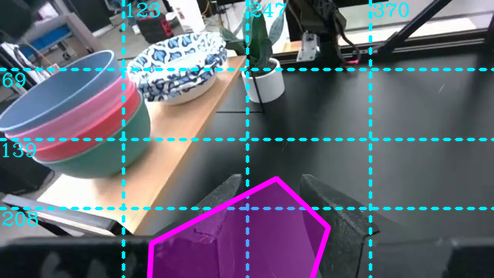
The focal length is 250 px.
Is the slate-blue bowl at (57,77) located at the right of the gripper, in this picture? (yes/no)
No

